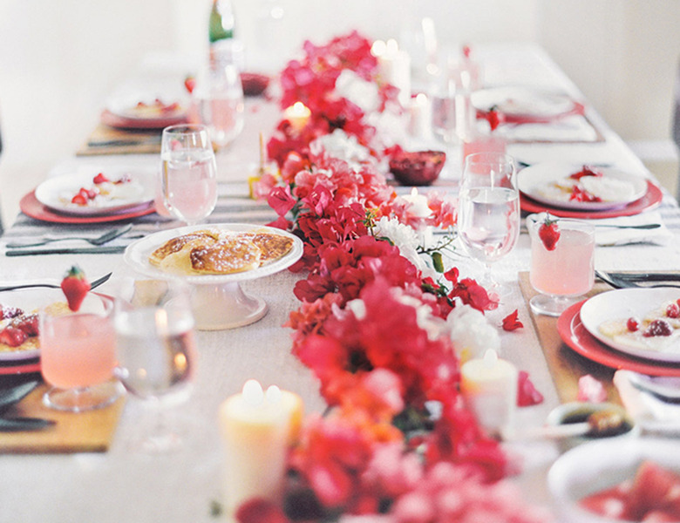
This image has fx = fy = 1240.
the white cake stand width, estimated (m): 0.21
the wine glass at column 155, row 350 width, estimated (m): 0.09
the lit candle at column 256, row 442 width, estimated (m): 0.08
far object the red charger plate at column 614, row 213 vs the white plate at column 160, row 237: red charger plate
the wine glass at column 155, row 350 max extent (m): 0.20
the silver cutlery at column 89, row 240 len (m): 0.22
sensor-to-white cake stand distance (m): 1.76
